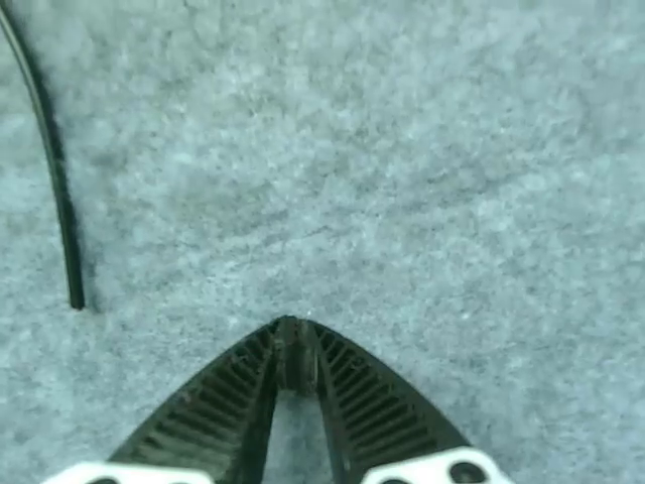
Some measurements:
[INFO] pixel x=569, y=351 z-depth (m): 0.131
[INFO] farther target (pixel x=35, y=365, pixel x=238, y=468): pixel x=35, y=365
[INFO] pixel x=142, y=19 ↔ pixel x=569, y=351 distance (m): 0.153
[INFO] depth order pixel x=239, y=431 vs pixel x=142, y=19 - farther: pixel x=142, y=19
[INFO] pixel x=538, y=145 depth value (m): 0.122
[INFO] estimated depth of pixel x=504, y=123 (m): 0.121
